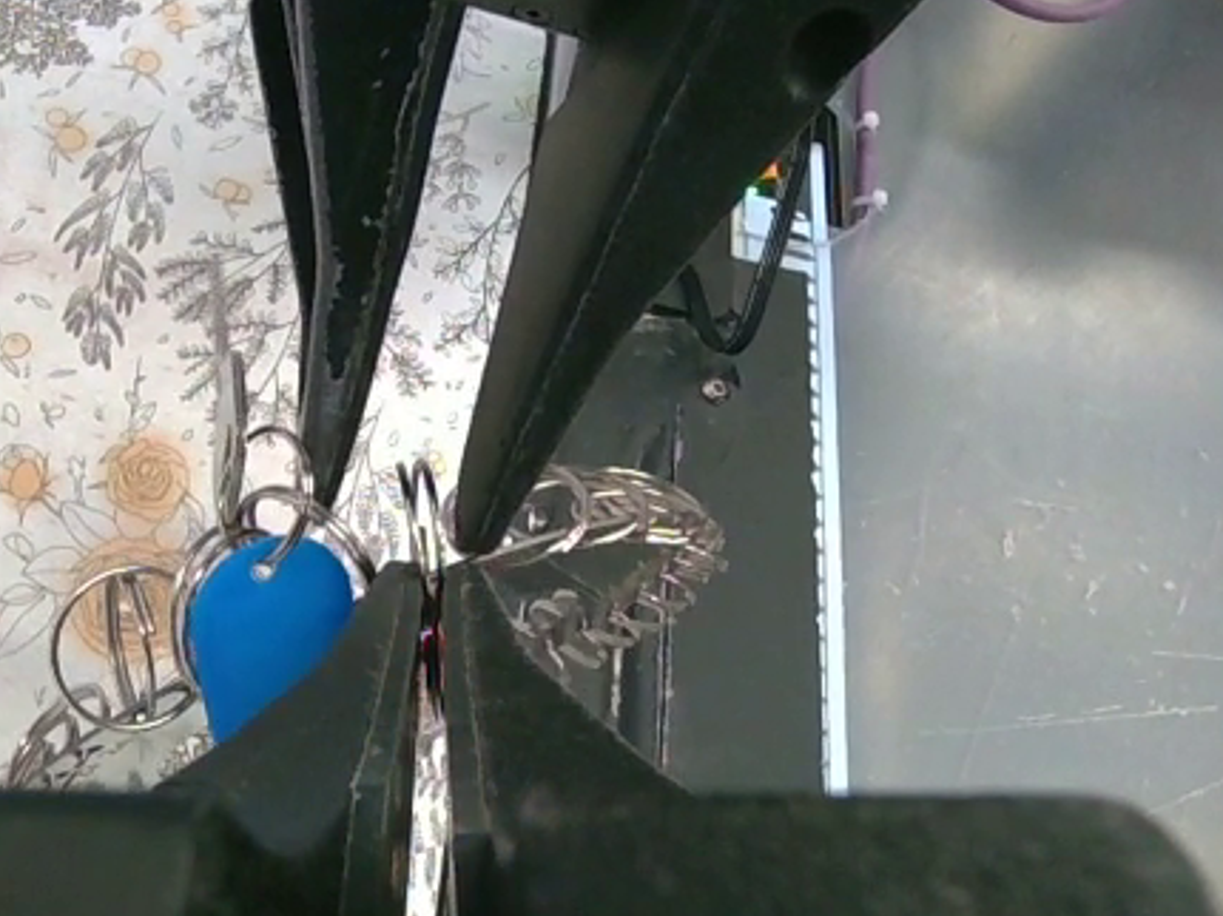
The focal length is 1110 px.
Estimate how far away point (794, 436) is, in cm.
42.6
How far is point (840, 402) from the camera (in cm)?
44.1
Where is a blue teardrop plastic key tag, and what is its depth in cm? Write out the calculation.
Pixel: (260, 630)
Edges: (197, 672), (336, 559)
Span in pixels = √((336 - 197)² + (672 - 559)²) = 179 px
Real span ≈ 2.2 cm
Distance from the camera = focal length · real span / span in pixels = 1110 · 2.2 / 179 = 13.6 cm
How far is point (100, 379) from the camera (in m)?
0.373
